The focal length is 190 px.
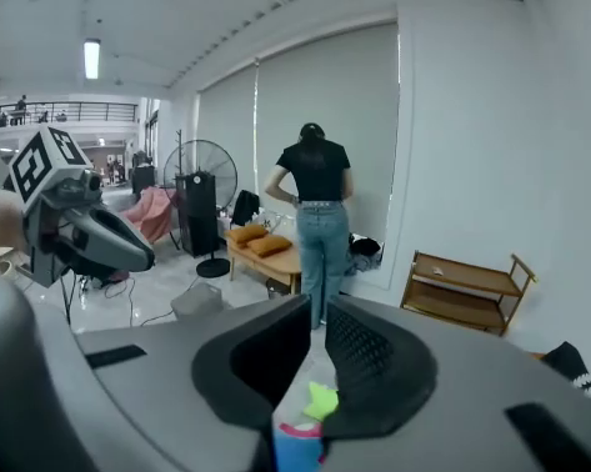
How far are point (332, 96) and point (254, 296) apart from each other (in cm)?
205.9

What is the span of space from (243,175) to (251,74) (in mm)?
1388

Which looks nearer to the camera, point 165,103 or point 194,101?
point 194,101

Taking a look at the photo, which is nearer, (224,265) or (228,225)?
(224,265)

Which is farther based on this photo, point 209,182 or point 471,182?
point 209,182

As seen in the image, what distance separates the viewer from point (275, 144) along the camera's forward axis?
2015 millimetres

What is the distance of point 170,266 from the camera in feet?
7.419

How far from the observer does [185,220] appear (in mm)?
2374

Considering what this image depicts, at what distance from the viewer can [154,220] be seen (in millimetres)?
2216

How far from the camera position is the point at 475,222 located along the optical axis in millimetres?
927

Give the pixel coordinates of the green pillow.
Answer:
(321,401)

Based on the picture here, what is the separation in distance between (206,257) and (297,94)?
234.6 centimetres

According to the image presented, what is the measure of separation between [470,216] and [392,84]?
3.831 feet

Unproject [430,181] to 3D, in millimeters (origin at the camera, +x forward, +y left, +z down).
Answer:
(1053, -910, -344)

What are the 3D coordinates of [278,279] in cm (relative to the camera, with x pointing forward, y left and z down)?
(157.5, 14.5, 35.5)

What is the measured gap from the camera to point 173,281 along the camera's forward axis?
1980 mm

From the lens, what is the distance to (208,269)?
2.238 metres

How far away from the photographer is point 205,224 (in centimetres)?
247.8
